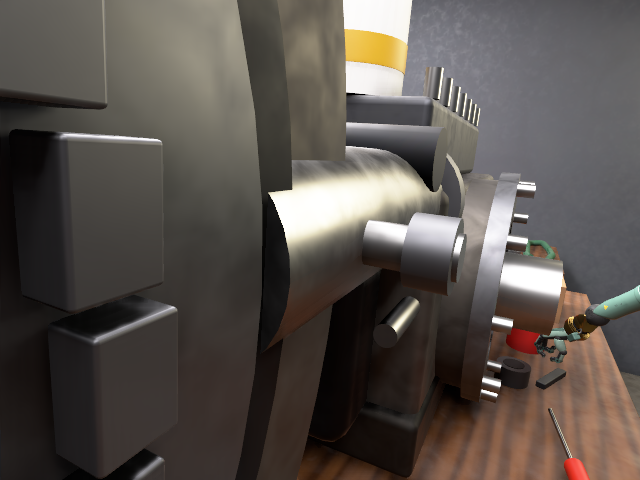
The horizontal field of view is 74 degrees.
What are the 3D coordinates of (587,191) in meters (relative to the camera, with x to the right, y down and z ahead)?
(1.914, -0.347, 3.014)

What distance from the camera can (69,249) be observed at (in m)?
0.114

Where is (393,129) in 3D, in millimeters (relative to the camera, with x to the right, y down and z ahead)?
(114, -171, 652)

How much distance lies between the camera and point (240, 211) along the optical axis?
218 millimetres

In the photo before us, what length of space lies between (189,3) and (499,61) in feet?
11.454

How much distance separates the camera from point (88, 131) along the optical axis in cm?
13.7

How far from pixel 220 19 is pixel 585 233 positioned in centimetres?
349.0

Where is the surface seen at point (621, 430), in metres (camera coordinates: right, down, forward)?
(0.721, 0.456, 1.008)

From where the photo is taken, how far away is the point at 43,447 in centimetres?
14.1

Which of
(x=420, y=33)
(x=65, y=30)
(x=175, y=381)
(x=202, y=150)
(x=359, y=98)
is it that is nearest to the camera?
(x=65, y=30)

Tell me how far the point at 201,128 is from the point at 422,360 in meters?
0.705

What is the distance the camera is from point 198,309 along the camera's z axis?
0.201 meters

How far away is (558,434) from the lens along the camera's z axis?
3.098 feet

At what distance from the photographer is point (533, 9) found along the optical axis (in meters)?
2.980

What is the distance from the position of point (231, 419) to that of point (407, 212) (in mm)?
353

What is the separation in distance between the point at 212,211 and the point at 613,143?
11.380 feet

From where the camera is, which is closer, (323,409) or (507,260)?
(323,409)

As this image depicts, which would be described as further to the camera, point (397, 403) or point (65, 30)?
point (397, 403)

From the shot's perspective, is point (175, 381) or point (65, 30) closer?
point (65, 30)

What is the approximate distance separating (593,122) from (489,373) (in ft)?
8.269

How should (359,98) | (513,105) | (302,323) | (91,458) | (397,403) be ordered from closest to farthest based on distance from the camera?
1. (91,458)
2. (302,323)
3. (397,403)
4. (359,98)
5. (513,105)

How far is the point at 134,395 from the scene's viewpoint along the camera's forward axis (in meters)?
0.143

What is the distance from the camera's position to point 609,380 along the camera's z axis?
1241 millimetres
